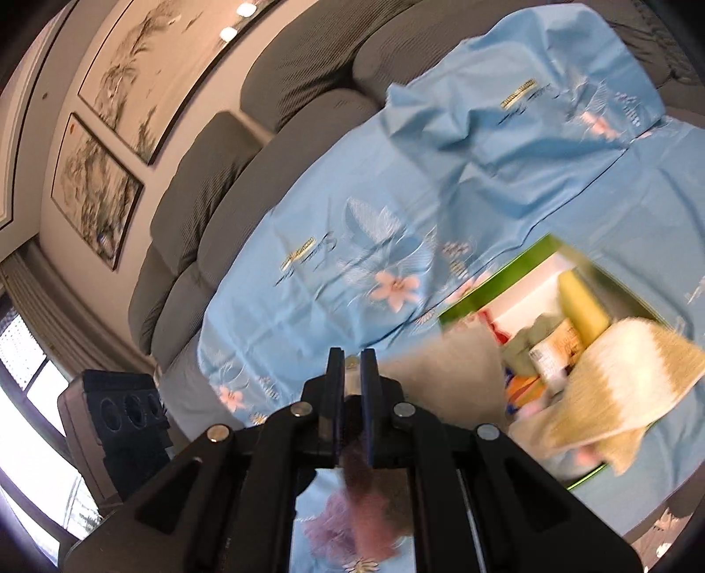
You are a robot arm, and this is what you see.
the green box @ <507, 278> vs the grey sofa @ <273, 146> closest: the green box
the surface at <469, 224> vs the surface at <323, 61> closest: the surface at <469, 224>
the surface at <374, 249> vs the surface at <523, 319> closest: the surface at <523, 319>
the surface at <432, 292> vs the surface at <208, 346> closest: the surface at <432, 292>
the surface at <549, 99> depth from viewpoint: 28 cm
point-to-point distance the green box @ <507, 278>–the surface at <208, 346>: 74 cm
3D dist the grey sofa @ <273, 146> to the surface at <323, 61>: 27 cm
